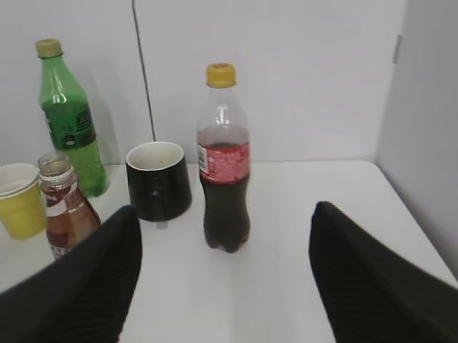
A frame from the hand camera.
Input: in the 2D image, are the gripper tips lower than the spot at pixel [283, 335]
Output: no
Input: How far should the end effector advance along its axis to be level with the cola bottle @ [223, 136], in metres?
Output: 0.235
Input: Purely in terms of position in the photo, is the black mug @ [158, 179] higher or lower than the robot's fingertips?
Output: higher
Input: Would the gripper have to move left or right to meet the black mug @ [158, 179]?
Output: left
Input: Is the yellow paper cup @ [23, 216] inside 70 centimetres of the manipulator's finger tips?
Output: yes
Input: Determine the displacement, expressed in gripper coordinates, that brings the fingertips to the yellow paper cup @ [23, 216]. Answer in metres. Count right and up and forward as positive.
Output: [-0.257, -0.183, 0.292]
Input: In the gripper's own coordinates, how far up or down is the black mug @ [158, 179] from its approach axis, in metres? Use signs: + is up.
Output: -0.139
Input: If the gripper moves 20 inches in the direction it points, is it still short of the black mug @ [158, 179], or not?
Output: no
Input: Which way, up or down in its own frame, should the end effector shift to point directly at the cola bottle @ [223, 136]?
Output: down
